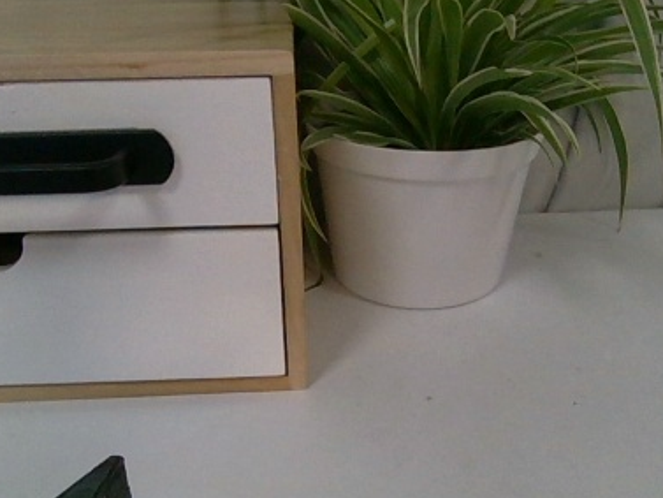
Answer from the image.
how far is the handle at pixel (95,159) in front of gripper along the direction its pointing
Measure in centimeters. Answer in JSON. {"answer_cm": 26.7}
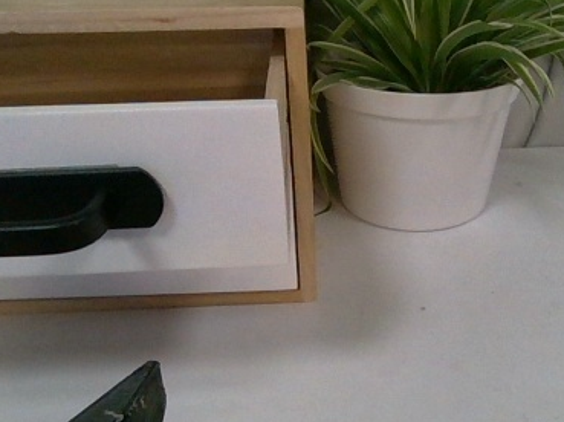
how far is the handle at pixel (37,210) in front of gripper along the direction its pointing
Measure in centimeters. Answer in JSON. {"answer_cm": 14.8}
